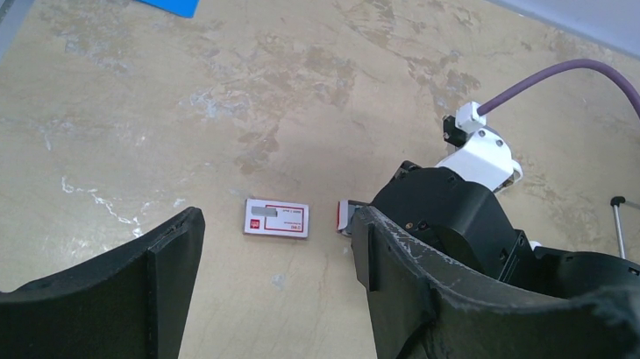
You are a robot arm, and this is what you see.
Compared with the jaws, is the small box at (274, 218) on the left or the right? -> left
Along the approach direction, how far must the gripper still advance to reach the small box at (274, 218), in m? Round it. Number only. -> 0.14
